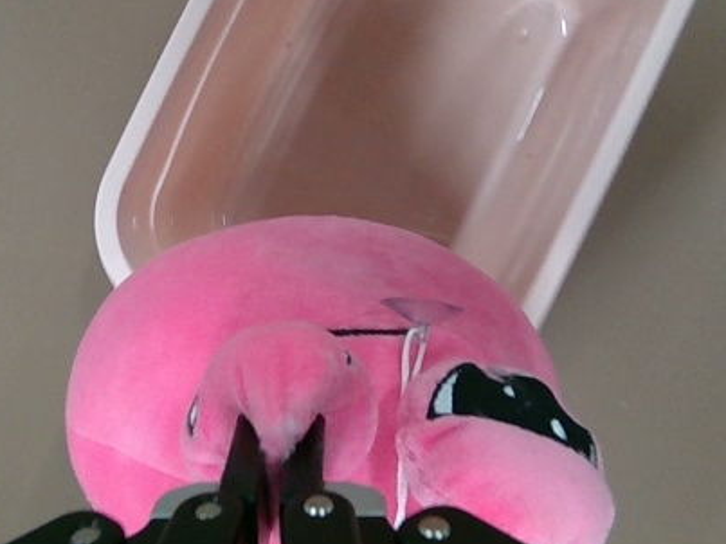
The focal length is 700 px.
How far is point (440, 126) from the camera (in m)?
0.499
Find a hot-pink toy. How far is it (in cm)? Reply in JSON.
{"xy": [289, 321], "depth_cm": 16.6}
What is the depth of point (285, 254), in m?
0.197
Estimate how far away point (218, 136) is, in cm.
47.4
